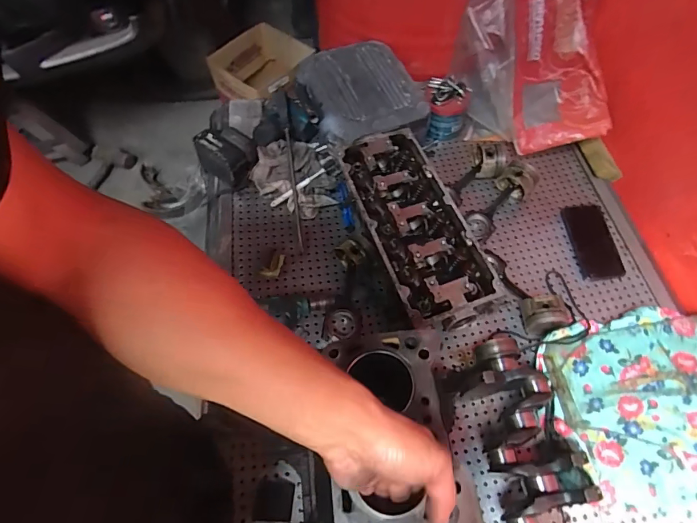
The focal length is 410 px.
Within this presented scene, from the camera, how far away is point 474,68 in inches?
37.19

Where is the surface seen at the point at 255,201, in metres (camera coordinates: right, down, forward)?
(-0.187, -0.122, 0.859)

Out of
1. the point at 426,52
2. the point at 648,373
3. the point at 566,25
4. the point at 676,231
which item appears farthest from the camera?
the point at 426,52

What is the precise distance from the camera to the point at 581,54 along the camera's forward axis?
2.606ft

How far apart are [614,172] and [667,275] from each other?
230 mm

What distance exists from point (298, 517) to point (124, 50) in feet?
4.939

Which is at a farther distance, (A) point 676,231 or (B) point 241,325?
(A) point 676,231

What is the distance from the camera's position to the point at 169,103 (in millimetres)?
2006

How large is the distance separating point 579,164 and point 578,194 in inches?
3.26

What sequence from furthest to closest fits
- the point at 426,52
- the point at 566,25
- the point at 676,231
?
the point at 426,52
the point at 566,25
the point at 676,231

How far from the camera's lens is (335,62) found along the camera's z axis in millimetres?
909

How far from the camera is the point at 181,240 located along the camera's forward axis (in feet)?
0.948

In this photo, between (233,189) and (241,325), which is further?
(233,189)

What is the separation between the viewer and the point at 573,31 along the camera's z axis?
780 mm

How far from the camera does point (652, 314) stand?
26.00 inches

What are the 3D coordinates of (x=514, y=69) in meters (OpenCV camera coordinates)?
(0.375, -0.432, 0.898)

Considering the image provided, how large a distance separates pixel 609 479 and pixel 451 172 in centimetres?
62.5

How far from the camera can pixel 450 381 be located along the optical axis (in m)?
0.605

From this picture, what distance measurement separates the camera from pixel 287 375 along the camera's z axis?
292 mm

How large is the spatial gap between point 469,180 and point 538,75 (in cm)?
28.1

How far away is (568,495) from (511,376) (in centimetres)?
16.0

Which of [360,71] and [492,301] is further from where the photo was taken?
[360,71]

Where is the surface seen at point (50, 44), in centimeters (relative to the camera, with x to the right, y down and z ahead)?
(-84.0, -61.7, 124.4)
